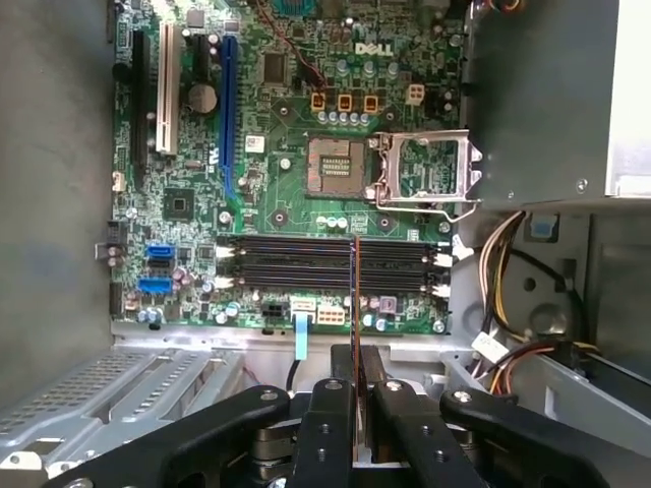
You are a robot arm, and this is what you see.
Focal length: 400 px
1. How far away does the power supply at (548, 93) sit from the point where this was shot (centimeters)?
Approx. 18.5 centimeters.
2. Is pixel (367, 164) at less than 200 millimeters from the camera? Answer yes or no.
No.
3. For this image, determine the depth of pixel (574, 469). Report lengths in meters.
Approx. 0.084 meters.
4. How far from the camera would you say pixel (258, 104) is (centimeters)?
Approx. 28.0 centimeters.
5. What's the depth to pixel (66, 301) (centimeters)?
Approx. 24.0 centimeters.
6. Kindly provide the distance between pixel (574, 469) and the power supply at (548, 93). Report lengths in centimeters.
Approx. 16.5 centimeters.
